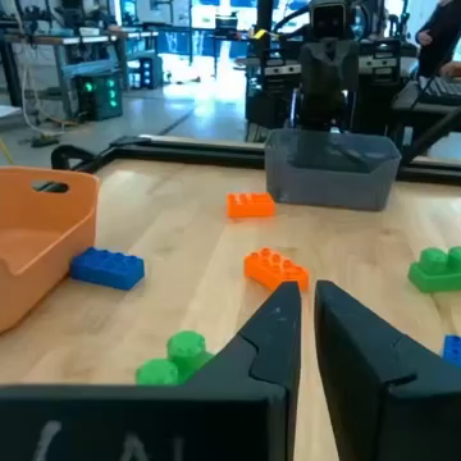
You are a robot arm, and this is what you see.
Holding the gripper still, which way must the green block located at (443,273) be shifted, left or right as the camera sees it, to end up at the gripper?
left
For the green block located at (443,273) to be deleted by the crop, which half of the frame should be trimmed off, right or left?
right
